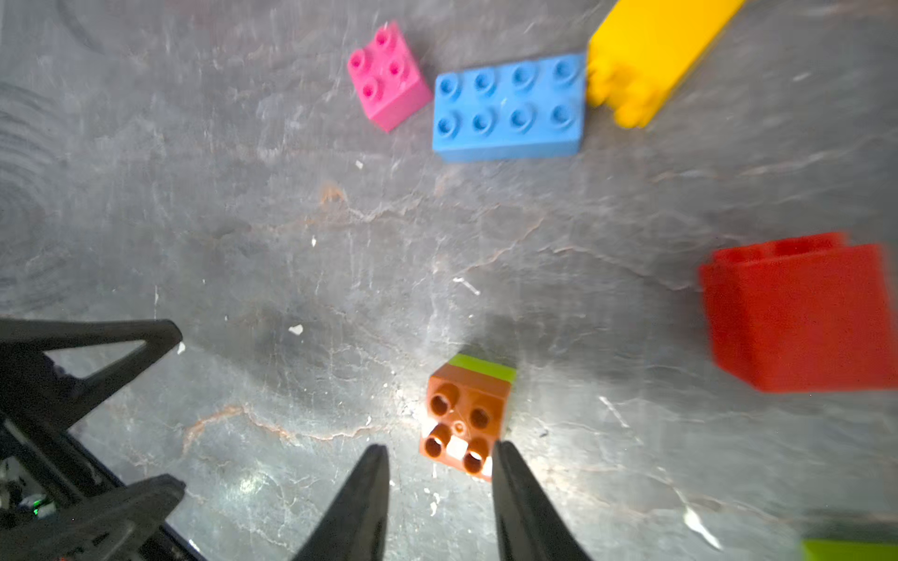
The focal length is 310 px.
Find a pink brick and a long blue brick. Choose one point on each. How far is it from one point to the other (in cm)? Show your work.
Pink brick: at (394, 92), depth ≈ 15.4 cm
Long blue brick: at (510, 110), depth ≈ 13.4 cm
Gap across the image ≈ 5.5 cm
Depth gap = 15.4 − 13.4 = 2.0 cm
Total distance = √(gap across the image² + depth gap²) = √(5.5² + 2.0²) = 5.9 cm
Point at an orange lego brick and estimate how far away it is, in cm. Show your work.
Location: (469, 392)
Edge pixels: (427, 405), (504, 425)
Size in pixels = √((504 − 427)² + (425 − 405)²) = 80 px
Actual size ≈ 3.0 cm
Distance = focal length × actual size ÷ size in pixels = 310 × 3.0 ÷ 80 = 11.6 cm
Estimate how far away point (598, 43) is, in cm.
11.2
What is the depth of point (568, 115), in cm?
12.5
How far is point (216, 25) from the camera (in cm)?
22.2
